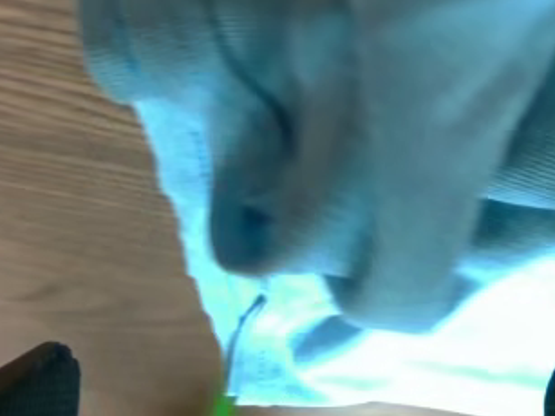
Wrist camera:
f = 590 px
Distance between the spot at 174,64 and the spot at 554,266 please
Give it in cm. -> About 11.0 cm apart.
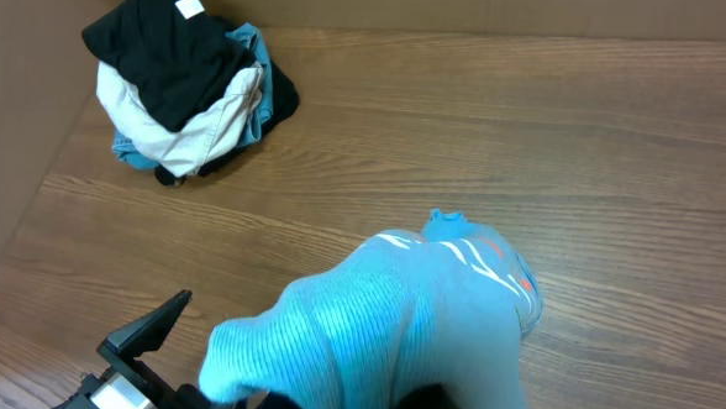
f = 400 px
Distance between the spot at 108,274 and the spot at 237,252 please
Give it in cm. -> About 24.1 cm apart.
